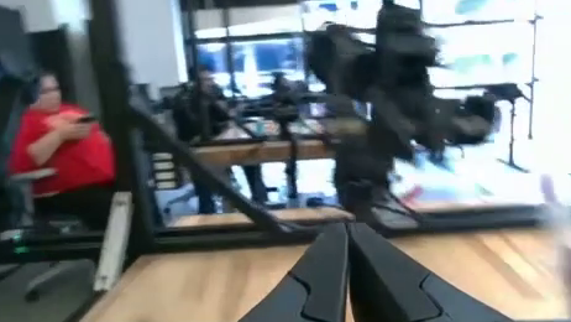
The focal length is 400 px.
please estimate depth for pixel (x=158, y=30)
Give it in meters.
3.64 m, roughly.
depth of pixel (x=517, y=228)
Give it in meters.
The depth is 0.61 m.
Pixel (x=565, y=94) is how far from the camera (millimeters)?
I'd say 4119 mm.
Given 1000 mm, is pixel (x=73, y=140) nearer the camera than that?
no
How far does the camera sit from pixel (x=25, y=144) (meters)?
2.20 m or so.
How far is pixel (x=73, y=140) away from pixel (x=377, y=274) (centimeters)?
roughly 252 cm
